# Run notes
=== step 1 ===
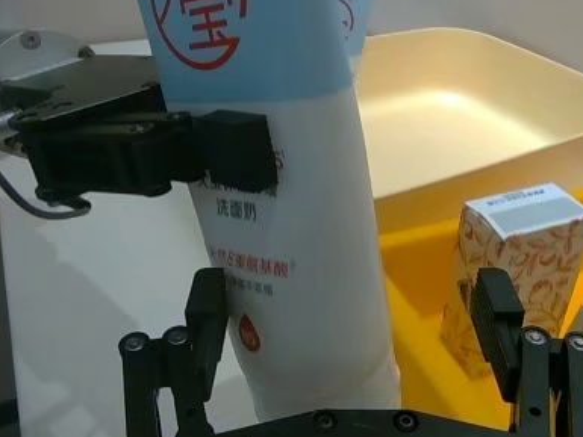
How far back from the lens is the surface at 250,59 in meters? 0.138 metres
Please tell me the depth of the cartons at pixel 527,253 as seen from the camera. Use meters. 0.297 metres
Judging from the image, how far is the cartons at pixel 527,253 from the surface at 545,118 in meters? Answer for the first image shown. 0.321 metres
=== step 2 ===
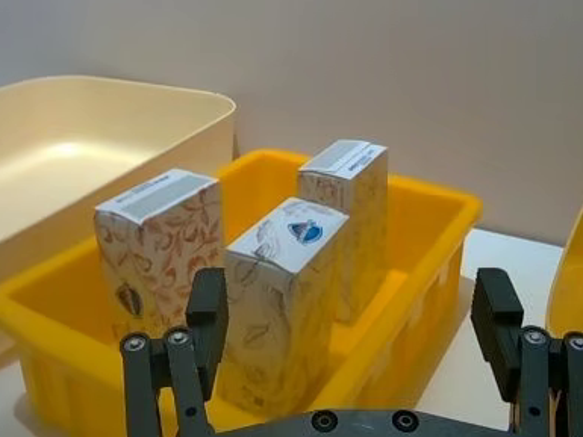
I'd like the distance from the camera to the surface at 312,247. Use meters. 0.267 metres
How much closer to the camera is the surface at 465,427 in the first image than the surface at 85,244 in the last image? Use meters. 0.212 metres
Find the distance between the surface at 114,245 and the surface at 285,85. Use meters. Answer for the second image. 0.277 metres
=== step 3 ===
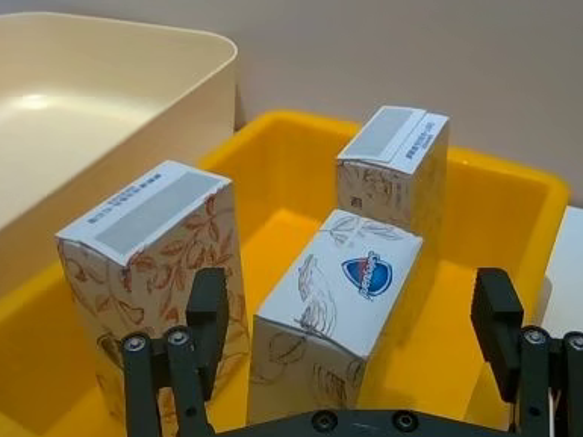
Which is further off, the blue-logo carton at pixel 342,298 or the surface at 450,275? the surface at 450,275
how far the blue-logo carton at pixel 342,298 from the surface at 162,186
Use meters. 0.092 metres
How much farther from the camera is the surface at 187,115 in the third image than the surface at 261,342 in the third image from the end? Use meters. 0.198 metres
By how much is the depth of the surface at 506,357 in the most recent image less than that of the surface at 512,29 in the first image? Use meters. 0.450 metres
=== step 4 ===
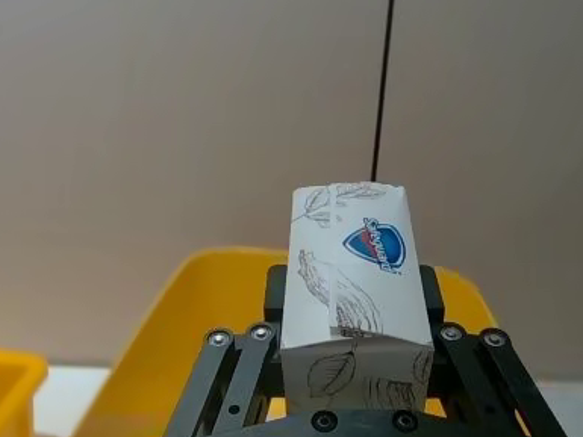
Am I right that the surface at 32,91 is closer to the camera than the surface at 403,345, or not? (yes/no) no
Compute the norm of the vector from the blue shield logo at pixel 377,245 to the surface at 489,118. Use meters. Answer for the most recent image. 0.319 metres
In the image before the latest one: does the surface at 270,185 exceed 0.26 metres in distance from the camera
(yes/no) yes
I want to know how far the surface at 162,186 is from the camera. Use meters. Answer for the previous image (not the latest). 0.234 metres
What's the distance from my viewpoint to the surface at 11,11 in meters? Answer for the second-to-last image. 0.552 metres
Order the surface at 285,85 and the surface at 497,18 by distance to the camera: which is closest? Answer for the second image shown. the surface at 497,18
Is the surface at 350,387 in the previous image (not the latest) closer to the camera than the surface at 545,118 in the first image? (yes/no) yes
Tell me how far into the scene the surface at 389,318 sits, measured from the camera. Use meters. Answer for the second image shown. 0.275 metres
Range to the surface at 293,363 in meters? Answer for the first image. 0.175 metres
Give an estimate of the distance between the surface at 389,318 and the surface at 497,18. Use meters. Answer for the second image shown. 0.266 metres
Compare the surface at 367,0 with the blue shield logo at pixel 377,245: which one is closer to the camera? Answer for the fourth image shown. the blue shield logo at pixel 377,245
